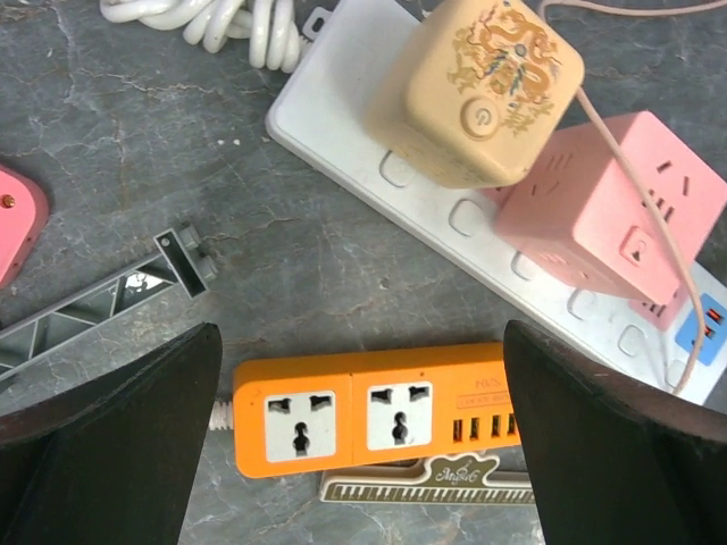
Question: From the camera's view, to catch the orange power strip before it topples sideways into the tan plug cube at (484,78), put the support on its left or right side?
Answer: right

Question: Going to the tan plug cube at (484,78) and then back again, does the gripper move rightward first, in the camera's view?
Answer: yes

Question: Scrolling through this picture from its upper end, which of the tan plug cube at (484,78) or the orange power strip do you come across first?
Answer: the tan plug cube

